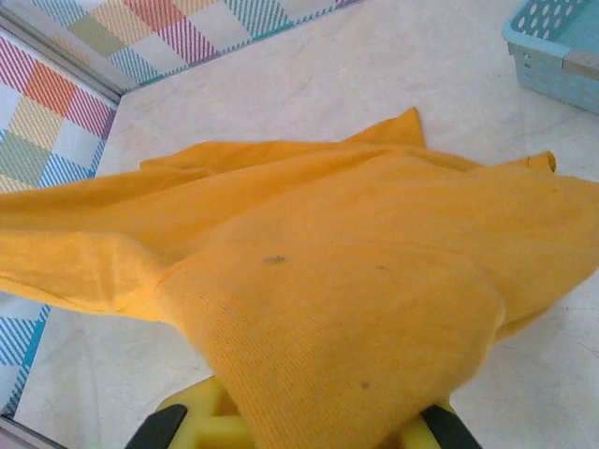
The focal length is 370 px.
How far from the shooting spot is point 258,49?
645mm

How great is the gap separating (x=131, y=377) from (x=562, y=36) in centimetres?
68.2

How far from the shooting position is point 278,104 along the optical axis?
56.9 centimetres

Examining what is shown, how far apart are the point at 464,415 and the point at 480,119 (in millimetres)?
294

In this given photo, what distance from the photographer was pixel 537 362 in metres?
0.299

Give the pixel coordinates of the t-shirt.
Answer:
(356,309)

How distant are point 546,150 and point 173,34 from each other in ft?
2.186

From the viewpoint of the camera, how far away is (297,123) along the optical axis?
534mm

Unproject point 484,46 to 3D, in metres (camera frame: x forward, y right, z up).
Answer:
(0.419, 0.217, 0.207)

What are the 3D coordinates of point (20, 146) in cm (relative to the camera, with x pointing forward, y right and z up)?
(74.1, -56.0, 16.2)

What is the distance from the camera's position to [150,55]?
2.535 ft

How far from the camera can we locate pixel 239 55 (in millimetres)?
670

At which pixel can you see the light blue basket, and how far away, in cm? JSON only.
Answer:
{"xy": [562, 47], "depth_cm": 29.1}

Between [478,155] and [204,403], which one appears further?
[478,155]

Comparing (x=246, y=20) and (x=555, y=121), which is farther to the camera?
(x=246, y=20)

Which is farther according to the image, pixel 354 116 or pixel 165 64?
pixel 165 64

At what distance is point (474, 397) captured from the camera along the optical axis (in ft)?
1.030

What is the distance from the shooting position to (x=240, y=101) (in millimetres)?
621

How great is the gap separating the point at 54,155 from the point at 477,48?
2.717 feet
